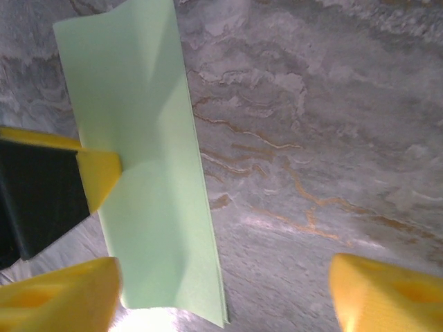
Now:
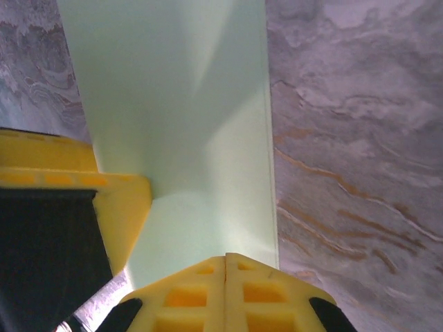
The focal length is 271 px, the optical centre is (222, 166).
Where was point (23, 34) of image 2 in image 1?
[27, 65]
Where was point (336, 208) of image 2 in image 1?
[230, 143]
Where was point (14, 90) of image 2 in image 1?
[16, 111]
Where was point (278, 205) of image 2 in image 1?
[201, 151]
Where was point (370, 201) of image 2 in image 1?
[245, 133]
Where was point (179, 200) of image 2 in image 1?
[142, 166]
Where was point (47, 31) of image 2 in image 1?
[46, 60]
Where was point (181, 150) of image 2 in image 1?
[140, 128]
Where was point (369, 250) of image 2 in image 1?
[251, 167]
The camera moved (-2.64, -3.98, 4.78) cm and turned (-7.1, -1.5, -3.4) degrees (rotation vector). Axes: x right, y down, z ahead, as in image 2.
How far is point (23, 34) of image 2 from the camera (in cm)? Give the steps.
Same point in image 1: (27, 65)
Lens distortion: small
Without the rotation = (27, 65) rotated by (7.1, 1.5, 3.4) degrees = (34, 15)
Parallax in y = 15 − 34 = -19 px
Pixels from centre = 15 − 166 = -151 px
Depth = (focal length × move down − pixels from centre × move ahead) ÷ parallax = (271 × (-3.98) − (-151) × 4.78) ÷ (-19) = (-1078.58 − (-721.78)) ÷ (-19) = -356.8 ÷ (-19) = 18.8 cm
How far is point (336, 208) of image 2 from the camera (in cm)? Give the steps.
Same point in image 1: (230, 143)
Lens distortion: small
Without the rotation = (230, 143) rotated by (7.1, 1.5, 3.4) degrees = (240, 109)
Parallax in y = 109 − 208 = -99 px
Pixels from centre = 109 − 166 = -57 px
Depth = (focal length × move down − pixels from centre × move ahead) ÷ parallax = (271 × (-3.98) − (-57) × 4.78) ÷ (-99) = (-1078.58 − (-272.46)) ÷ (-99) = -806.12 ÷ (-99) = 8.1 cm
